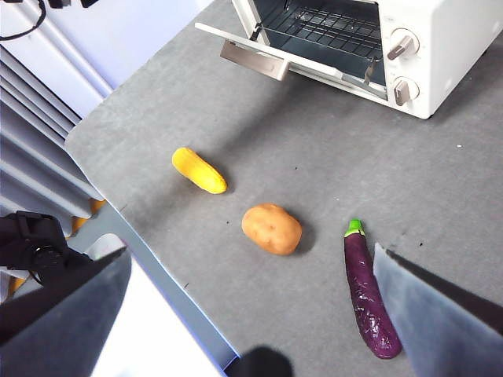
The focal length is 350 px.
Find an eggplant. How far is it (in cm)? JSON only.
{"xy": [378, 333], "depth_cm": 5.7}
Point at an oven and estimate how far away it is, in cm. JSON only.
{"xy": [398, 54], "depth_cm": 41.8}
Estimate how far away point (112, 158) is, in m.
0.74
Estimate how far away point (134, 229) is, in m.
0.62
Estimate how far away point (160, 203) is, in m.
0.63
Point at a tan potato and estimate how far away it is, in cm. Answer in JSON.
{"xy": [268, 224], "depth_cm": 47.1}
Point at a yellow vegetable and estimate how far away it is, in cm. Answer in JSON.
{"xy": [185, 160], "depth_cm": 61.4}
